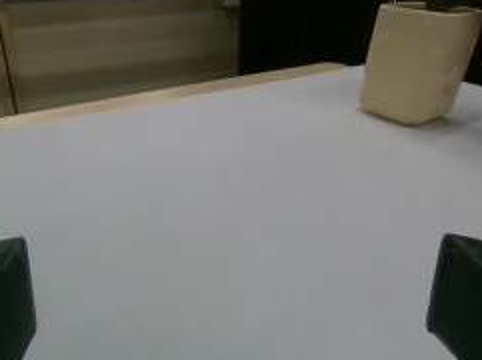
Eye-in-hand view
> I'm curious how wide the cup is. Answer in mm. A rough figure will do. Digits only.
98
> What's the distance to the cup from the camera position? Answer in mm. A rough figure will do. Digits only.
408
